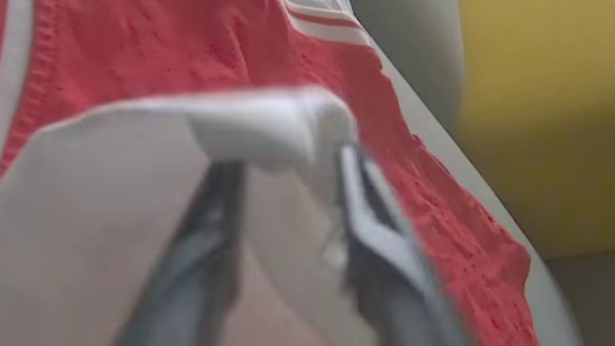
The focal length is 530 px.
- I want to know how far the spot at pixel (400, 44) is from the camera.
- about 60 centimetres
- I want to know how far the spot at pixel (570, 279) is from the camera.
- about 87 centimetres
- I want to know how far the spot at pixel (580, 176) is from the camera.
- about 73 centimetres
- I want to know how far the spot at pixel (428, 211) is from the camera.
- about 32 centimetres
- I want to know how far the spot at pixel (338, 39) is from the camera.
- about 27 centimetres
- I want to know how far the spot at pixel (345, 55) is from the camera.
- about 27 centimetres
